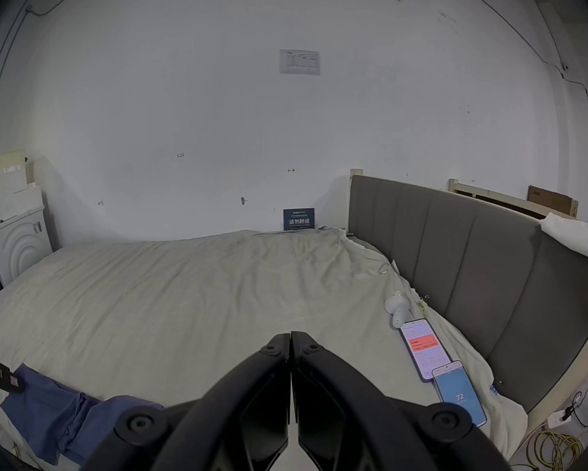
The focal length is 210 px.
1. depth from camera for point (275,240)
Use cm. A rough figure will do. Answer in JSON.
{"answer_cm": 102}
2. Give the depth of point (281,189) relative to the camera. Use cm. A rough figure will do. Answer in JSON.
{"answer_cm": 115}
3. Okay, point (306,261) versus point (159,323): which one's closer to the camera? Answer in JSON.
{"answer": "point (159,323)"}
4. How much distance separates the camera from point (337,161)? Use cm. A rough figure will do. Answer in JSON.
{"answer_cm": 114}
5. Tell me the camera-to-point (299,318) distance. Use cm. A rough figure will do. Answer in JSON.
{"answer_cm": 49}
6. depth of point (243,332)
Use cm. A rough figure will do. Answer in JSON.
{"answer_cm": 45}
